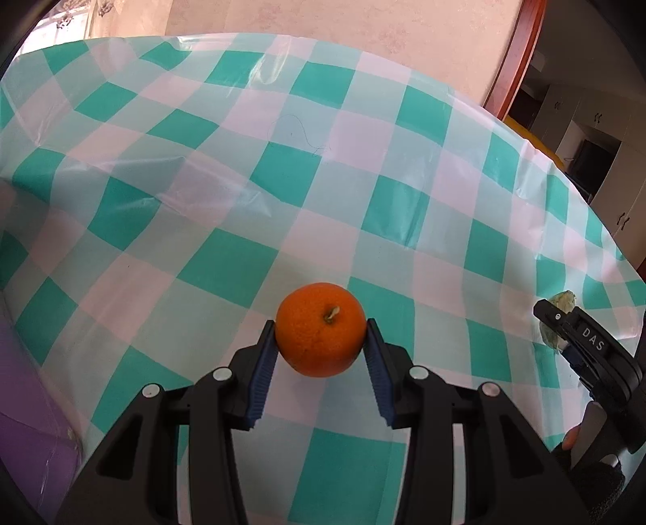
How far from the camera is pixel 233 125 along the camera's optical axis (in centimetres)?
21.7

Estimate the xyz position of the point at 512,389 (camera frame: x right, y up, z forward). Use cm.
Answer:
(16.8, -10.9, 15.0)

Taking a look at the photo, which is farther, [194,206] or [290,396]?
[194,206]

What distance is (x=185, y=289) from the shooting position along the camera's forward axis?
0.15 meters

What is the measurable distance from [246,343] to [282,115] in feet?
0.70

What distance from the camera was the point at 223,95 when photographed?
0.698ft

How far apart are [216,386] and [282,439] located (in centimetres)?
6.3

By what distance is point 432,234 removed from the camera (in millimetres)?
226

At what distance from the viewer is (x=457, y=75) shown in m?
0.41

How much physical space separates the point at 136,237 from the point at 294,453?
189 millimetres

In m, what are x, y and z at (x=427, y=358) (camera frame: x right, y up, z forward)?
(0.075, -0.065, 0.157)

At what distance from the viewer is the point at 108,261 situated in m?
0.14

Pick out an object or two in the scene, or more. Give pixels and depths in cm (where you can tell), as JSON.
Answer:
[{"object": "wrapped fruit", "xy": [563, 301]}, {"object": "green-and-white checked tablecloth", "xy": [226, 194], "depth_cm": 19.7}, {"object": "pink wall", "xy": [343, 28]}]

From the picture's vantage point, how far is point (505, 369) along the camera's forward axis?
16.4cm

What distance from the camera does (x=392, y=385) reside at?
0.231ft

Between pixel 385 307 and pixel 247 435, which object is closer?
pixel 247 435

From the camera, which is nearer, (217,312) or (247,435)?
(247,435)

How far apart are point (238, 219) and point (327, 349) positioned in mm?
145
